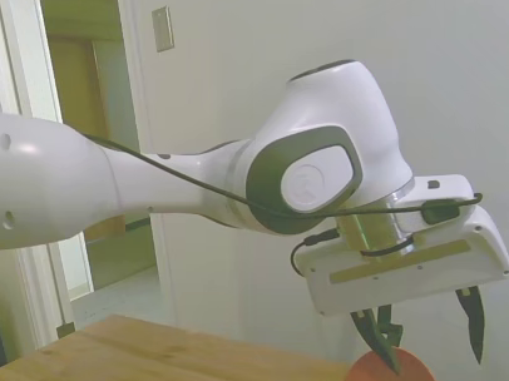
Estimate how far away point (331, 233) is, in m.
0.53
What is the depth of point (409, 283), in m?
0.51
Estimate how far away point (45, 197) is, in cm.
36.1
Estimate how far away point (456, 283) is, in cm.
48.7
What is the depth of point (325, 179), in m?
0.42
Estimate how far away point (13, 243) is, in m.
0.38
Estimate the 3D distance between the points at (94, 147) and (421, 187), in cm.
30.9
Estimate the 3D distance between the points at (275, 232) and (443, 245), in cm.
17.5
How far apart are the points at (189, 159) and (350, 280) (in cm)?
21.5
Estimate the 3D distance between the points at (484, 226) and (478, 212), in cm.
1.4
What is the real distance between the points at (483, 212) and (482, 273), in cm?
6.1
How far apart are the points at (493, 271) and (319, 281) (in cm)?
16.4
